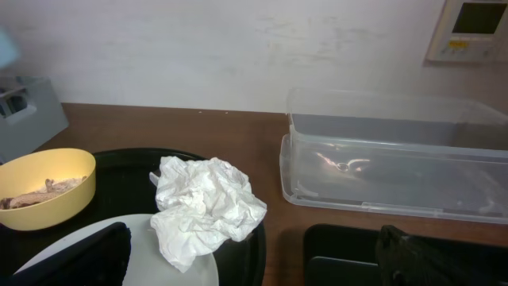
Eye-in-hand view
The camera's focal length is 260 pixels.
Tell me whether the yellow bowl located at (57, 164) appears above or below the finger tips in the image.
Above.
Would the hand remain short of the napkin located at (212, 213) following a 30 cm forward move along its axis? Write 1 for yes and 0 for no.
0
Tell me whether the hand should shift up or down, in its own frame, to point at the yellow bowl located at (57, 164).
Down.
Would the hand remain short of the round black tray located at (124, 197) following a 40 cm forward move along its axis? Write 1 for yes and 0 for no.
0
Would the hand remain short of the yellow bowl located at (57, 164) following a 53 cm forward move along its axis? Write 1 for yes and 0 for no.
0
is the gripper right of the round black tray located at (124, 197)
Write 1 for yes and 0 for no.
1
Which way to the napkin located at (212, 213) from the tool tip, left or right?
Left.
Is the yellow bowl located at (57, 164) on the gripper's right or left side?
Left.
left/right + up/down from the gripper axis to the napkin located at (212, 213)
4.3 cm left, 11.0 cm down.
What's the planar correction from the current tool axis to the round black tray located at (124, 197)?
17.4 cm left, 14.1 cm down.
